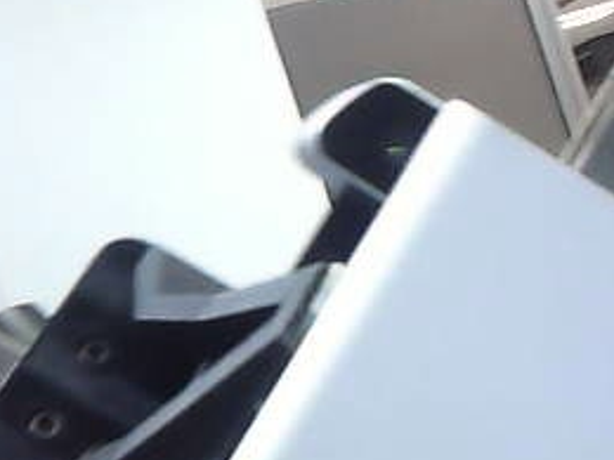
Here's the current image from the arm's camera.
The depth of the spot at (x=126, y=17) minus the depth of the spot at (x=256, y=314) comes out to 1.9 m.
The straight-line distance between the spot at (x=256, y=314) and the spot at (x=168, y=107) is 1.9 m.
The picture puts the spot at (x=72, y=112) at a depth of 1.9 m.
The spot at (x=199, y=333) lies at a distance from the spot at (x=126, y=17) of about 1.9 m.
